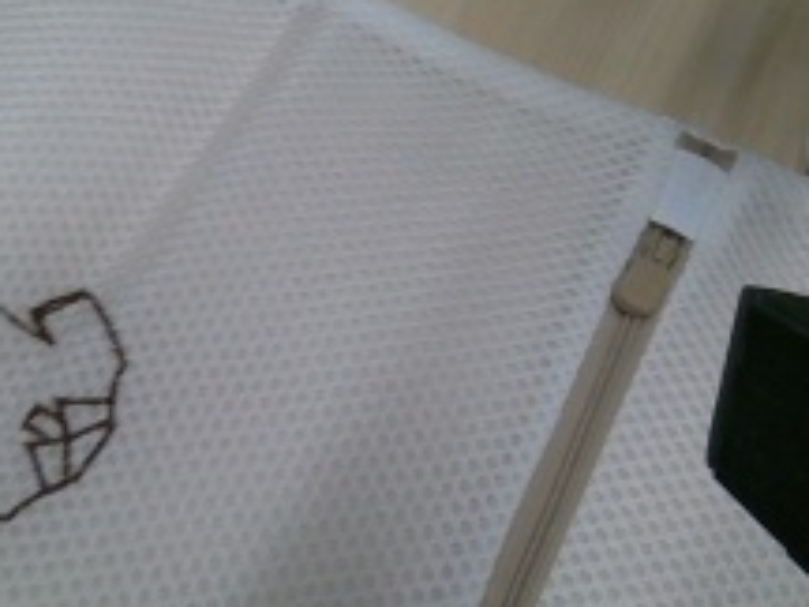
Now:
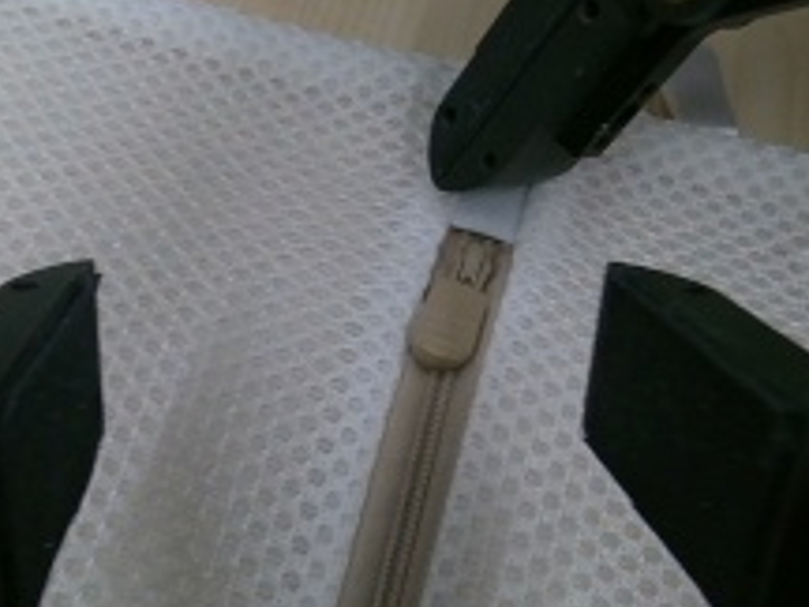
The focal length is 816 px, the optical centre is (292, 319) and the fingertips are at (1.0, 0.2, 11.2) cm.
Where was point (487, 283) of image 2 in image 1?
[671, 265]
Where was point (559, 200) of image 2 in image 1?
[727, 217]
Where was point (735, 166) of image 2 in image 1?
out of view
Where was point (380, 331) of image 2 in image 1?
[587, 302]
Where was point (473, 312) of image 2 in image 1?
[659, 282]
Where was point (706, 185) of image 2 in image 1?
out of view
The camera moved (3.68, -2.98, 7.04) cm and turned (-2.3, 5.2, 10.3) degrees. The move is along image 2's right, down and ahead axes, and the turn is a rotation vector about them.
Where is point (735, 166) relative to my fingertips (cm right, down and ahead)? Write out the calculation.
Same point in image 1: out of view, so can't triangulate
Depth ≈ 15.1 cm
Right of the camera = (x - centre x) · depth / focal length = (735 - 292) · 15.1 / 816 = 8.2 cm
Down from the camera = (y - centre y) · depth / focal length = (166 - 319) · 15.1 / 816 = -2.8 cm
From the fingertips = (right, down, depth) - fingertips = (8.2, -2.8, 15.1) - (1.0, 0.2, 11.2) = (7.2, -3.0, 3.9) cm
Is that point where the fingertips would close? no
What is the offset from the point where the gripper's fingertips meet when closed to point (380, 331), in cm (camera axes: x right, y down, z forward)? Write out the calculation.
Same point in image 1: (587, 302)
Lens distortion: small
With the camera's turn undone = (587, 302) rotated by (2.3, -5.2, -10.3) degrees = (496, 226)
Disparity in x = 496 - 380 = 116 px
Pixels from centre = 496 - 292 = 204 px
Depth = (focal length · move right - pixels from centre · move ahead) / disparity = (816 · 3.68 - 204 · 7.04) / 116 = (3002.88 - 1436.16) / 116 = 1566.72 / 116 = 13.5 cm
Right of the camera = (x - centre x) · depth / focal length = (380 - 292) · 13.5 / 816 = 1.5 cm
Down from the camera = (y - centre y) · depth / focal length = (331 - 319) · 13.5 / 816 = 0.2 cm
From the fingertips = (right, down, depth) - fingertips = (1.5, 0.2, 13.5) - (1.0, 0.2, 11.2) = (0.5, 0.0, 2.3) cm
Is that point where the fingertips would close? no
